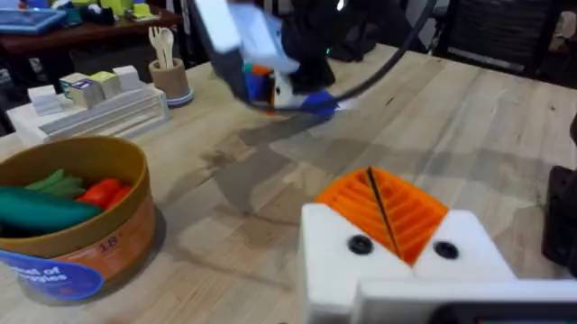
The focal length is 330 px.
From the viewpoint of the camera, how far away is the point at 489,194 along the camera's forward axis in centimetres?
44.0

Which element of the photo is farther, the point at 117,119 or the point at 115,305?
the point at 117,119

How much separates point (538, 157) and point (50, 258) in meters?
0.64

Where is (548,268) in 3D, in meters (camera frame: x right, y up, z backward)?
(0.280, -0.110, -0.350)

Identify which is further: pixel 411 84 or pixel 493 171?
pixel 411 84

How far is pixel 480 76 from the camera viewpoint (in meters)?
0.78

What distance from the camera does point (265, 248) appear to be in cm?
35.4

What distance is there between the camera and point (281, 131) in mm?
545

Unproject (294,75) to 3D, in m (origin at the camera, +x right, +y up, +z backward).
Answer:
(0.010, 0.111, -0.402)

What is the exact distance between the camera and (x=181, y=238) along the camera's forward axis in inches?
14.19

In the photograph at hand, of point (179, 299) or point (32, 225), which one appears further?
point (179, 299)

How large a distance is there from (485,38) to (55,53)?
5.949ft

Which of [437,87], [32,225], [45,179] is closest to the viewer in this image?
[32,225]

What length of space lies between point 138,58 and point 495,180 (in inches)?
94.40

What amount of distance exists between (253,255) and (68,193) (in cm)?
19.3

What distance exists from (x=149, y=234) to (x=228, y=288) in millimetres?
95

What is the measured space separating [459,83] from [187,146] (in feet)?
2.01

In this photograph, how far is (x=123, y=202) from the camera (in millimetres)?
266

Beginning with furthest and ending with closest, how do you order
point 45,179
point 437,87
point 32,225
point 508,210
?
1. point 437,87
2. point 508,210
3. point 45,179
4. point 32,225

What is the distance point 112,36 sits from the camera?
135.8cm

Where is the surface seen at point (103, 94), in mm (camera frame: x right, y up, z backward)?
(-275, 107, -494)

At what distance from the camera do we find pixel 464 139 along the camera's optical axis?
1.809ft

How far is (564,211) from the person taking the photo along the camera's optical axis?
0.40m
